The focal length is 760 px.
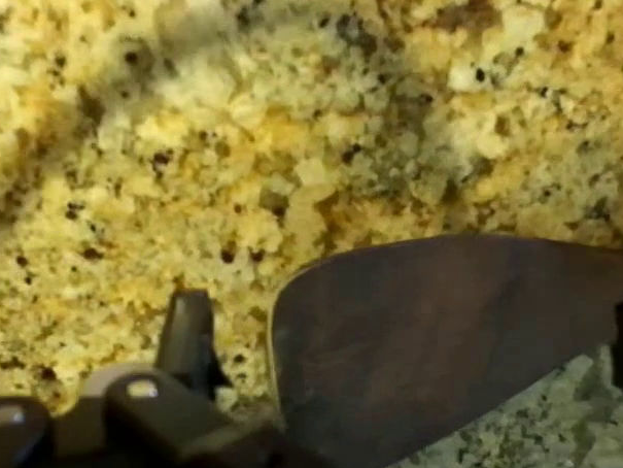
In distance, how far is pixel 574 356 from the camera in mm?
257

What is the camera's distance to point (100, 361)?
23.6 cm

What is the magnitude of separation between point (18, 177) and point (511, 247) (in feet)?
0.498

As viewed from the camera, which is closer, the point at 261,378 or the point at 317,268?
the point at 317,268

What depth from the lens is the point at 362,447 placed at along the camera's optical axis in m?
0.232

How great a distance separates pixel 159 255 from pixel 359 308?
0.064 m

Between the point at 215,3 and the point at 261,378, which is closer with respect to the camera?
the point at 215,3

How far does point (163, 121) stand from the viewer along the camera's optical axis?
22.1 cm

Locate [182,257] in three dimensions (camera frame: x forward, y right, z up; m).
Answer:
(0.232, -0.040, -0.007)

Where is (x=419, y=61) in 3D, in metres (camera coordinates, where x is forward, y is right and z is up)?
(0.229, 0.032, 0.051)

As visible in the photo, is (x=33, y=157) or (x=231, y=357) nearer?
(x=33, y=157)

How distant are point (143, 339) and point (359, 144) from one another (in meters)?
0.091

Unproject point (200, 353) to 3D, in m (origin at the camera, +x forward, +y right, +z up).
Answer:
(0.138, -0.021, -0.022)

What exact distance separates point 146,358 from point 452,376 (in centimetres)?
9.8

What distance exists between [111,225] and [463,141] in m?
0.111

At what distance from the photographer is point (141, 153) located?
222 mm

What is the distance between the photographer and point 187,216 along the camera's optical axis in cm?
22.9

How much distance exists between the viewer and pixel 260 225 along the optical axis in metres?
0.234

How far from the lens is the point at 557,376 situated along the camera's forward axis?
26.5 centimetres

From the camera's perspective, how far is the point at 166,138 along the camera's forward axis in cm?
22.3

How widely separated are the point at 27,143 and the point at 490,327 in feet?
0.501
